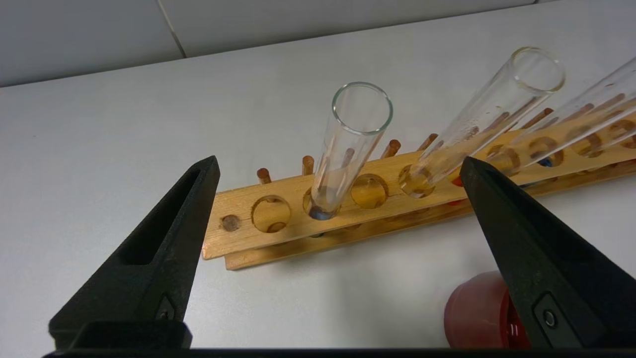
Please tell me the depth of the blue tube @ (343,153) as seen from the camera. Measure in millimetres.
Approx. 117 mm.

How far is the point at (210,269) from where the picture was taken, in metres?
Approx. 0.256 m.

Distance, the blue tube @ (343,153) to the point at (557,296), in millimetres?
Approx. 73 mm.

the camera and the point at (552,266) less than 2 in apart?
No.

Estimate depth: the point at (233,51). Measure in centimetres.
Approx. 33.6 cm.

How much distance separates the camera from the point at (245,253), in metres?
Approx. 0.246 m.

